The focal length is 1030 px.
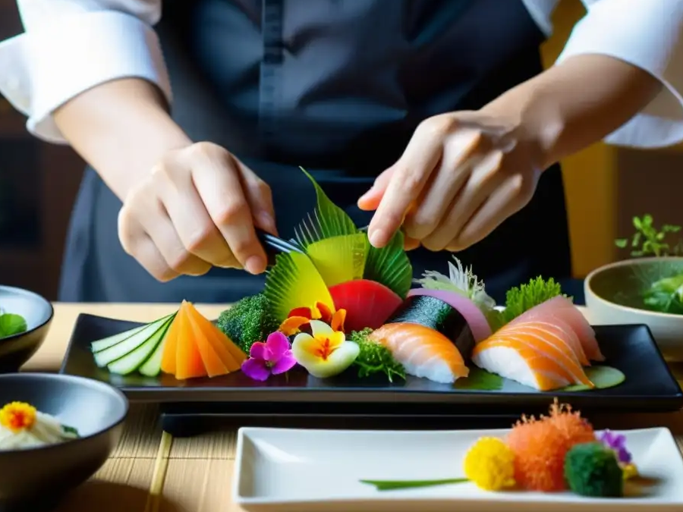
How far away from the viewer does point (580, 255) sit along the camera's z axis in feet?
10.1

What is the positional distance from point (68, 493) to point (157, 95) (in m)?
0.70

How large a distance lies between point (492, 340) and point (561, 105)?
422 mm

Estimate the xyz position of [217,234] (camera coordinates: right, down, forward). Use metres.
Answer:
(-0.15, -0.03, 1.22)

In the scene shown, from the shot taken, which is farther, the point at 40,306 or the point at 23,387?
the point at 40,306

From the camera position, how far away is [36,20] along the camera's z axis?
5.18 feet

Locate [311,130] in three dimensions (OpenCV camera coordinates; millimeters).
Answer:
(-47, -197, 1613)

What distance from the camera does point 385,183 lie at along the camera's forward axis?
126 cm

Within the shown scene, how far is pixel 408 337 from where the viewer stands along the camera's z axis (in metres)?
1.15

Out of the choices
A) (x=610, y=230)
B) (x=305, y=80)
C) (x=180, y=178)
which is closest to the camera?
(x=180, y=178)

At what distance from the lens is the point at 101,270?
1.79 metres

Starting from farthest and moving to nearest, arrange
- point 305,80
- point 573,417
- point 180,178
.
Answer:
point 305,80, point 180,178, point 573,417

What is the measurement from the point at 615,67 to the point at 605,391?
0.60 m

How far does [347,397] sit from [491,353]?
179 millimetres

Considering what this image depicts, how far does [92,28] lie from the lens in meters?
1.50

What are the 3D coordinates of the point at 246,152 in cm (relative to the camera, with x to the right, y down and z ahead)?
(-15, -17, 166)

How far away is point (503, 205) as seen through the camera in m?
1.31

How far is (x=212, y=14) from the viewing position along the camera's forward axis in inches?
63.7

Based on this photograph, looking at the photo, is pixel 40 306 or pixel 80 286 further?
pixel 80 286

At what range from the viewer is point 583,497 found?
885 mm

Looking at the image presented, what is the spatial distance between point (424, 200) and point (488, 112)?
189 millimetres

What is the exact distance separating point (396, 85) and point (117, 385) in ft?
2.37

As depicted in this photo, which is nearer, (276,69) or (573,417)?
(573,417)
